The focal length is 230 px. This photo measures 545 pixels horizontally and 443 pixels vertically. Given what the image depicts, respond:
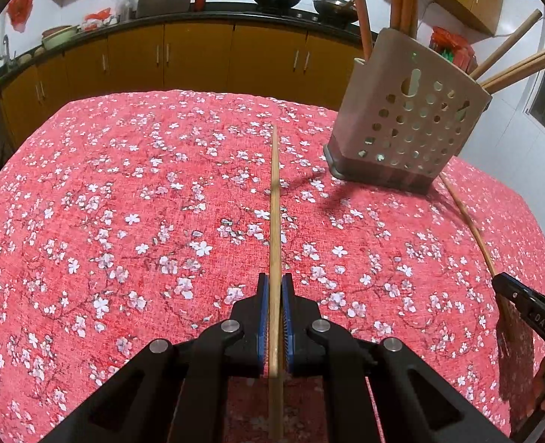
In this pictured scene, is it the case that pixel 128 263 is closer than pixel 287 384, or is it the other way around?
pixel 287 384

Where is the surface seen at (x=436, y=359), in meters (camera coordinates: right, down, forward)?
(0.111, 0.094, 0.106)

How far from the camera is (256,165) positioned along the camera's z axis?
0.643ft

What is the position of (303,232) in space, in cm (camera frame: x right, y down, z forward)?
(2.1, 0.8, 15.8)

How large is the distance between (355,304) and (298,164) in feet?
0.437

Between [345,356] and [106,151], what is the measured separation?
9.82 inches

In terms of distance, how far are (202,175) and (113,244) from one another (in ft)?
0.287

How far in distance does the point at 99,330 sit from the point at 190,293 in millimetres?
60

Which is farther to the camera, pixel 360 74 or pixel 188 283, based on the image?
pixel 360 74

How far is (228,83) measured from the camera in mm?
1101

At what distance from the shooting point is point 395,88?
134mm

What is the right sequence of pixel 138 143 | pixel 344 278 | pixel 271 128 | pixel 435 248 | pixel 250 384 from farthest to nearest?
1. pixel 271 128
2. pixel 138 143
3. pixel 435 248
4. pixel 344 278
5. pixel 250 384

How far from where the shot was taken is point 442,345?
0.372ft

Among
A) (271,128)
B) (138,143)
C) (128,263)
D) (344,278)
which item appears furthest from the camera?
(271,128)

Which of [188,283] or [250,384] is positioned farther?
[188,283]

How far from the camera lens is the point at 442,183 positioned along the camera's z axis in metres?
0.256

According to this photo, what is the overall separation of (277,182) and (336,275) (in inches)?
3.32

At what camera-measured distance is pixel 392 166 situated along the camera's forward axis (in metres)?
0.196

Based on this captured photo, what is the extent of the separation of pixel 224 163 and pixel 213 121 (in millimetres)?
79

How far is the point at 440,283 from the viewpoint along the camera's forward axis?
0.148 meters

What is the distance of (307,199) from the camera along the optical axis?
0.592ft

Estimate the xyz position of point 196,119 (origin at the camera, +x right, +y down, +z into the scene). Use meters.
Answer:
(-0.085, -0.114, 0.232)

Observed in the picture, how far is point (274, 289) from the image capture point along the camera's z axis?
0.365ft
